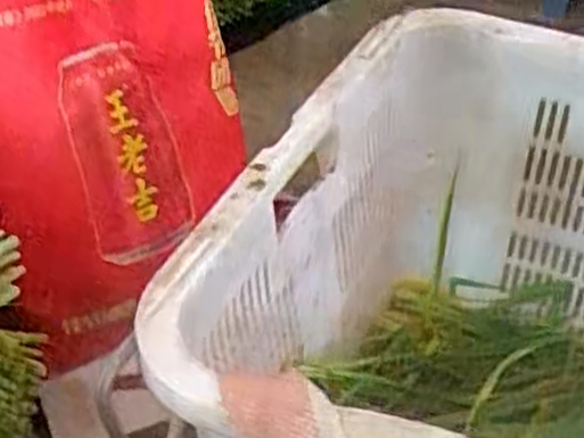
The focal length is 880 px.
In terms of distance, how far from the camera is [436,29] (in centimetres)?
75.7

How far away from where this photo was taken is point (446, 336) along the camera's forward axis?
89.2 cm

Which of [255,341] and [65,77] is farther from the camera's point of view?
[65,77]

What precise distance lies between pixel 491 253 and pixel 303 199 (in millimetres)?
288

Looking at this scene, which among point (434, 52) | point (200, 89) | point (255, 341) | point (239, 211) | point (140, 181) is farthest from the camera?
point (200, 89)

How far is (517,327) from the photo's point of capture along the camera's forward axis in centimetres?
90.2

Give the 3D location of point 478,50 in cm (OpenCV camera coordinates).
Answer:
(16.0, -14.4, 75.1)

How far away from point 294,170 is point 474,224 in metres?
0.276

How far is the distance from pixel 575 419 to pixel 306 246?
0.963 feet

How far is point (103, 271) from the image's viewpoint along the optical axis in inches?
33.60

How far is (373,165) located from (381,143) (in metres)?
0.021

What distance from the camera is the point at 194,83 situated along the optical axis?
94.4 centimetres

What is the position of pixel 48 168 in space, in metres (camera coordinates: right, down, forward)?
(-0.220, -0.045, 0.803)

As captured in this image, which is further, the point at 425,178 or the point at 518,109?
the point at 425,178

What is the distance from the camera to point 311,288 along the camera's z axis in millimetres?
718

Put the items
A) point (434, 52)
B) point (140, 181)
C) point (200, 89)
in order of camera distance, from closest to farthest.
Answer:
1. point (434, 52)
2. point (140, 181)
3. point (200, 89)

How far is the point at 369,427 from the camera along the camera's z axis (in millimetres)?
428

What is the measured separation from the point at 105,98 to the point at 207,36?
0.160 meters

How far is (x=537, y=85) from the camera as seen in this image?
76.5 cm

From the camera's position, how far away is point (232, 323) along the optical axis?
1.940 ft

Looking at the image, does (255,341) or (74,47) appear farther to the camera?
(74,47)

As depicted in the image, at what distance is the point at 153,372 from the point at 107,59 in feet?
1.400

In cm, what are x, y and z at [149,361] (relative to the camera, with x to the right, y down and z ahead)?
(-7.7, 7.7, 47.6)
